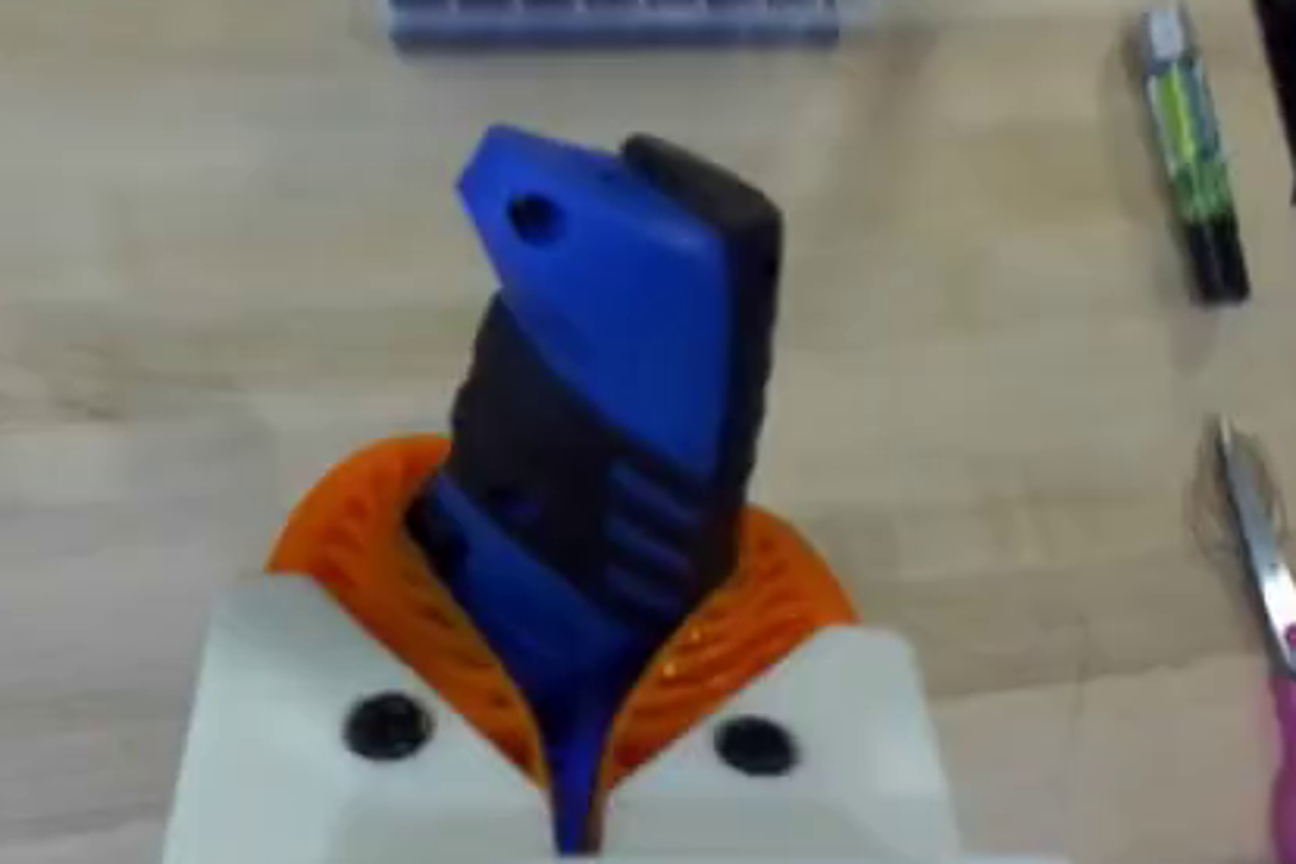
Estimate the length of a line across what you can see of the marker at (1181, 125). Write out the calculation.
Physical size ~ 13.4 cm
Edges: (1152, 6), (1226, 301)
Apparent size = sqrt((1226 - 1152)**2 + (301 - 6)**2) = 304 px
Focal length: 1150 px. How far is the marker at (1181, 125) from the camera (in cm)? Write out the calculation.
Depth = focal length * physical size / apparent size = 1150 * 13.4 / 304 = 50.7 cm
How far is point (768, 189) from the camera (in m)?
0.459
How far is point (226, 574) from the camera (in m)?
0.399
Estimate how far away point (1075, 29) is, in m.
0.496
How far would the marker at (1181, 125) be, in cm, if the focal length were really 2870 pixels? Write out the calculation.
Depth = focal length * physical size / apparent size = 2870 * 13.4 / 304 = 126.5 cm
